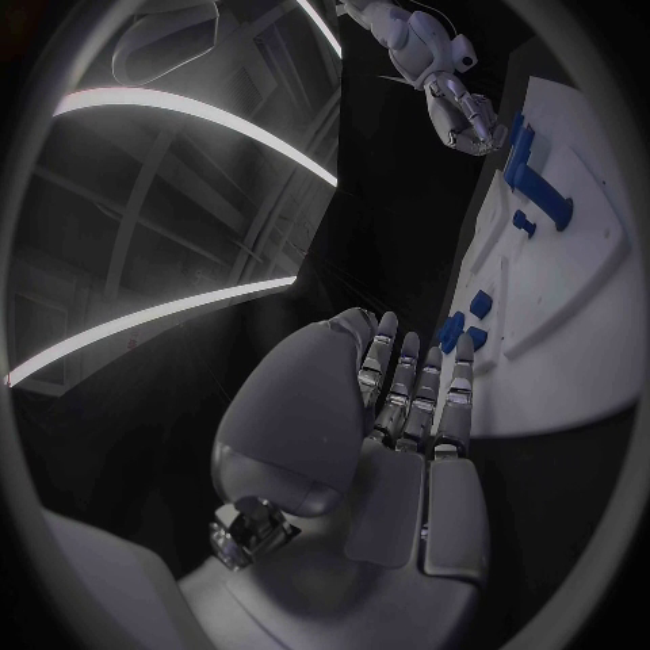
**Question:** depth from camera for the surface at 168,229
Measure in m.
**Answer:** ~1.34 metres.

